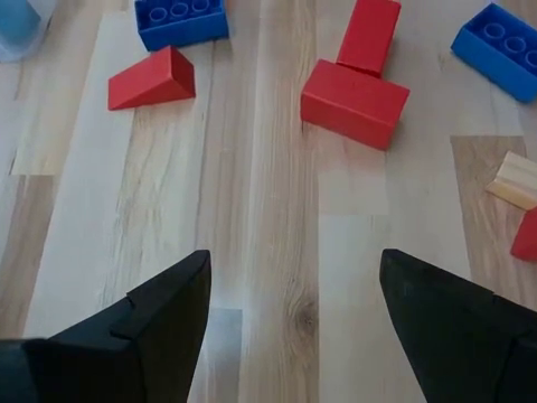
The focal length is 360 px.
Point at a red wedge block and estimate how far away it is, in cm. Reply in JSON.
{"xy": [374, 20], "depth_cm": 23.6}
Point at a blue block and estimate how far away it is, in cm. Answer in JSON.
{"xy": [518, 57], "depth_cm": 23.4}
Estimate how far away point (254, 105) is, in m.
0.257
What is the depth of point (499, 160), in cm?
23.0
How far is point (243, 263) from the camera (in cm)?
21.9
